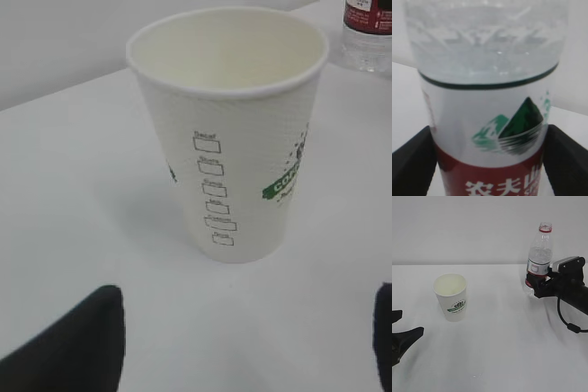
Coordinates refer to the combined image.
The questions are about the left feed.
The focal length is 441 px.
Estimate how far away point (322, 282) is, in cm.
24.3
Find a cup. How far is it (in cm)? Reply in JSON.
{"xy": [233, 135], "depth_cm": 17.9}
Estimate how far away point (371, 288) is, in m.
0.239
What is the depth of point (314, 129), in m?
0.354
